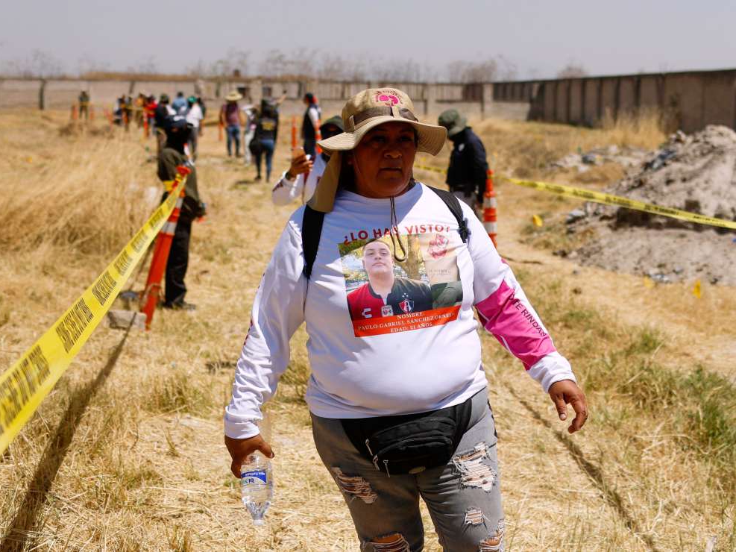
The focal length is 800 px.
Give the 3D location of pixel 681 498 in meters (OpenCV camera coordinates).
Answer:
(1.62, 1.15, 4.07)

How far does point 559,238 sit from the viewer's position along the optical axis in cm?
1250

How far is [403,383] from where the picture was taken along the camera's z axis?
2.29m

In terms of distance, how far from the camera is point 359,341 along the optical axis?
2.33m

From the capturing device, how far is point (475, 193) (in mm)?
8939

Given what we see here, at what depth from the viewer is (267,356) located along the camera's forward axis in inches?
95.6

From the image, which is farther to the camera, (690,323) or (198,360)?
(690,323)

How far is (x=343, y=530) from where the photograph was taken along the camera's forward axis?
380 centimetres

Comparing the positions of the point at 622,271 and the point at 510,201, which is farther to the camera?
the point at 510,201

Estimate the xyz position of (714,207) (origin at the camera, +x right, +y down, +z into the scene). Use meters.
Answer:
(4.75, -0.95, 10.81)

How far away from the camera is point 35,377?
247 centimetres

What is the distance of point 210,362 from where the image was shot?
5963mm

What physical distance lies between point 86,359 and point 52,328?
3024 millimetres

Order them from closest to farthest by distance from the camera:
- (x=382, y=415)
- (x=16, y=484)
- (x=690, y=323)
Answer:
(x=382, y=415) < (x=16, y=484) < (x=690, y=323)

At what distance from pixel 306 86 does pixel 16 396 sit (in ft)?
157

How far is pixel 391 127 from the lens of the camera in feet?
8.01

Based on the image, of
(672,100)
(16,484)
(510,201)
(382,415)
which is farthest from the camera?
(672,100)

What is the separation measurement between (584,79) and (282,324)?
3968cm

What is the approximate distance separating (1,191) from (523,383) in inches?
311

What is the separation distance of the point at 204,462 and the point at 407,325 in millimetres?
2438

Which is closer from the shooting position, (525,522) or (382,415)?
(382,415)

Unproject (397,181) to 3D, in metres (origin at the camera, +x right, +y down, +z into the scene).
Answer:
(0.09, -0.29, 2.42)

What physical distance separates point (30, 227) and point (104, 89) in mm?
41335
